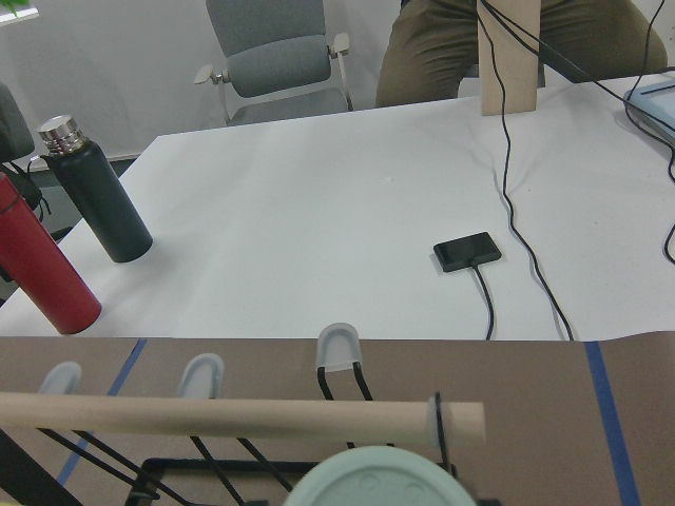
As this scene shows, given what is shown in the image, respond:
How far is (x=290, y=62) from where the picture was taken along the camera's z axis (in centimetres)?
194.7

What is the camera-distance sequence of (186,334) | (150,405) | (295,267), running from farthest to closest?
(295,267) > (186,334) > (150,405)

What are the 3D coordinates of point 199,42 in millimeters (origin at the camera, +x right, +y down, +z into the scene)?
(-625, -966, 2223)

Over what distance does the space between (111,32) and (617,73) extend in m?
2.15

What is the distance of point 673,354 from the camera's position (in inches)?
13.87

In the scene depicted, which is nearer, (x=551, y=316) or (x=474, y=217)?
(x=551, y=316)

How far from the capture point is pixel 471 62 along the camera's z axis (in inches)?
44.99

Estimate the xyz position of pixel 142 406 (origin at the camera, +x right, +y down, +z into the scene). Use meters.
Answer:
(-0.077, 0.060, 0.193)

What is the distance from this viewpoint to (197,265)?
736 mm

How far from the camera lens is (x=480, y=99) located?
0.95 m

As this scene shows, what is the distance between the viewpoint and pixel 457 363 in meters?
0.39

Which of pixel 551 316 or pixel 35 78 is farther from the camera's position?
pixel 35 78

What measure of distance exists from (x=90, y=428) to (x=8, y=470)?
94mm

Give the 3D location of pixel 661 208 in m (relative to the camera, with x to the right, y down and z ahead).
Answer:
(0.416, -0.060, 0.625)

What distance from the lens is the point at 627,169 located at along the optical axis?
0.70 m

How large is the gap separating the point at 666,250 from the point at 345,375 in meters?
0.43

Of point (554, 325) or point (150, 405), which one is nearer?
point (150, 405)

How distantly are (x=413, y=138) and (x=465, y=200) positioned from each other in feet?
0.73

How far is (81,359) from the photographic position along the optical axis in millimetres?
482

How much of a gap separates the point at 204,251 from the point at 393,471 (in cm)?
65.8

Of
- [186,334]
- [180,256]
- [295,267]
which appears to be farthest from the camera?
[180,256]

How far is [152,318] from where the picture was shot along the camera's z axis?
0.67 metres

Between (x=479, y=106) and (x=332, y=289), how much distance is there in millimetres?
521
